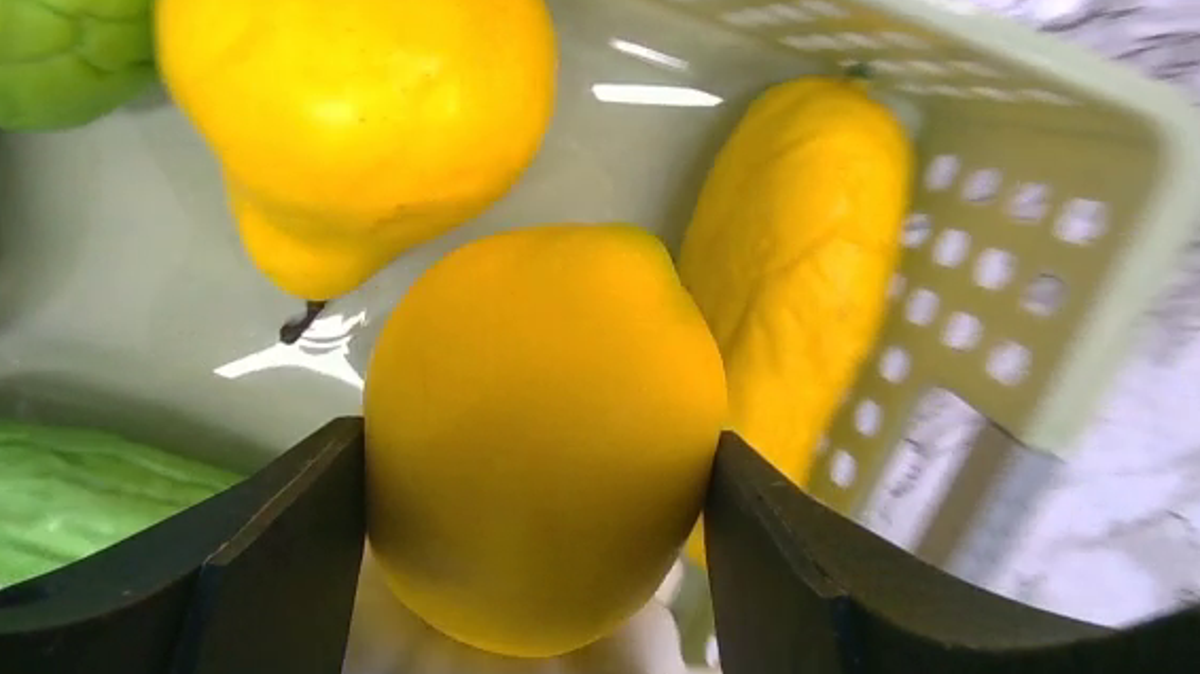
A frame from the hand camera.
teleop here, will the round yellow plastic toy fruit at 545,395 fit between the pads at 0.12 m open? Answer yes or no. Yes
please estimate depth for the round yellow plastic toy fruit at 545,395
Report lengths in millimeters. 121
